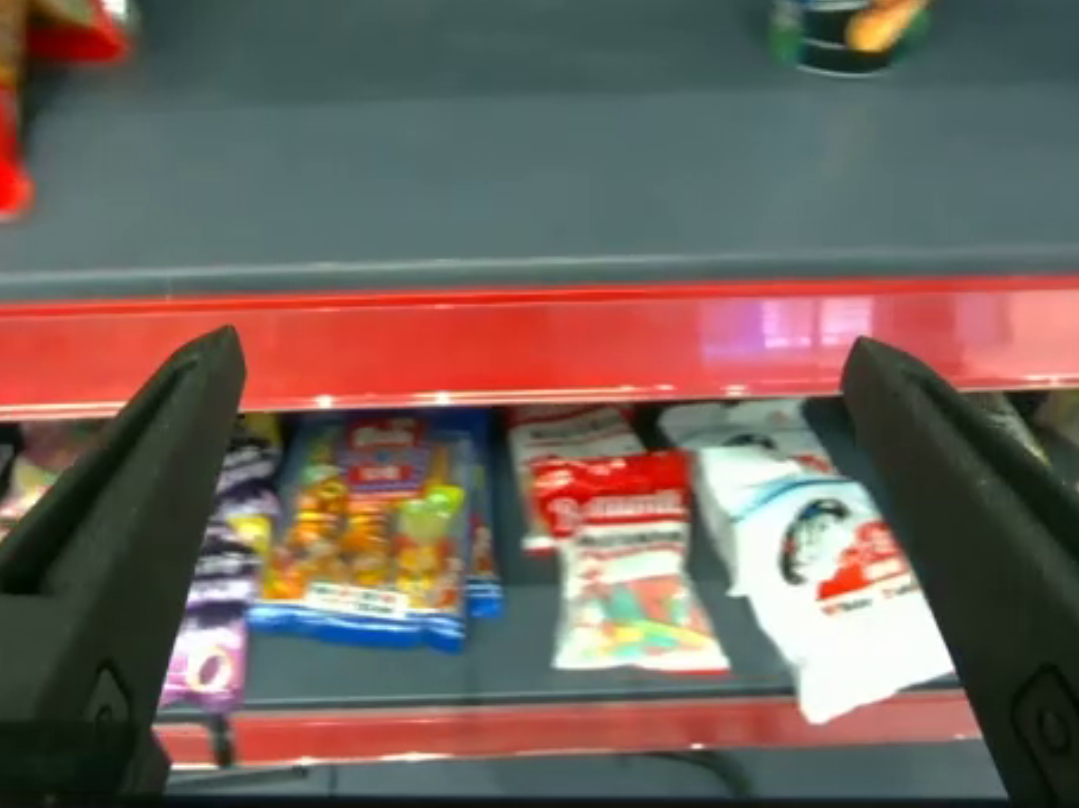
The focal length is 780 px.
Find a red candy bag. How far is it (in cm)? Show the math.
Pixel: (611, 500)
Edge pixels: (617, 460), (641, 667)
Span in pixels = √((641 − 617)² + (667 − 460)²) = 208 px
Real span ≈ 14.5 cm
Depth = focal length × real span ÷ span in pixels = 780 × 14.5 ÷ 208 = 54.4 cm
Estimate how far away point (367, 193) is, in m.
0.254
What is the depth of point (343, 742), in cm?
49.5
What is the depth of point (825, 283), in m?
0.230
